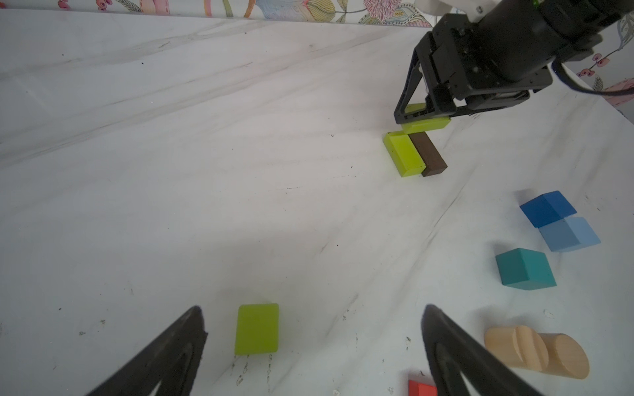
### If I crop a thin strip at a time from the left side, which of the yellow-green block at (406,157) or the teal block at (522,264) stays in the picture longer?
the teal block

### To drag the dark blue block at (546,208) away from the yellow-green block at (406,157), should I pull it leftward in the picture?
no

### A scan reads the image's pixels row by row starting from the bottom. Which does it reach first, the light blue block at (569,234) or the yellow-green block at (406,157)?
the light blue block

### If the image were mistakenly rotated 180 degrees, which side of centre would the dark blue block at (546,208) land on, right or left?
left

